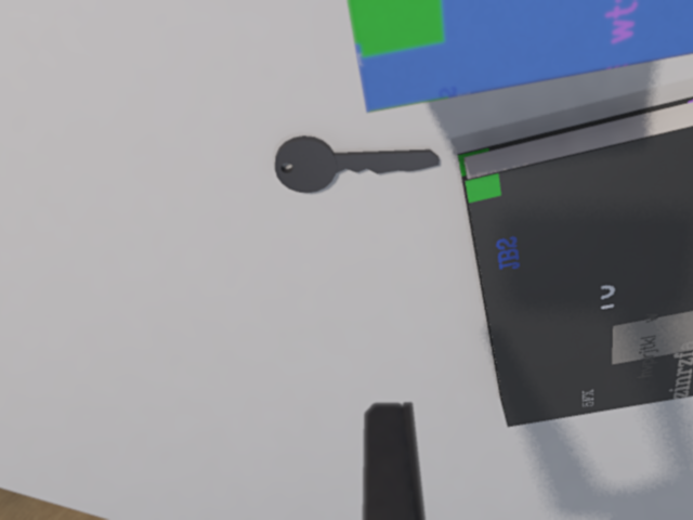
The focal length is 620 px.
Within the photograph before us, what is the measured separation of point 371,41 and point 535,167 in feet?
0.375

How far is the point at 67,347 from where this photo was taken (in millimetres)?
264

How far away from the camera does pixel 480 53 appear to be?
0.304 feet

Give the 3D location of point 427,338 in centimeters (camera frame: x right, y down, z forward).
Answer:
(3.5, 3.4, 26.8)

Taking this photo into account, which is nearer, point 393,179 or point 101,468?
point 393,179

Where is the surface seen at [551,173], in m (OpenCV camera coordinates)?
(0.064, -0.027, 0.193)

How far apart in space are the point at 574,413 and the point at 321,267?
13.8 centimetres

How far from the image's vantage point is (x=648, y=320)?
24.0 centimetres

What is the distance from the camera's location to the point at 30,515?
1.807m

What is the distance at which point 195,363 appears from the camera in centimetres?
27.4

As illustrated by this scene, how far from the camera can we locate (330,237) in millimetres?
228

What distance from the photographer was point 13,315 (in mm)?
250

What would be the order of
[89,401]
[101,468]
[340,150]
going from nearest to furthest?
[340,150]
[89,401]
[101,468]

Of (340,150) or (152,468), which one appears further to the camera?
(152,468)

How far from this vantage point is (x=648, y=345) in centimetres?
25.0

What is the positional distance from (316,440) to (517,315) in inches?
5.34

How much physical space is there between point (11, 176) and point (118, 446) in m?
0.167
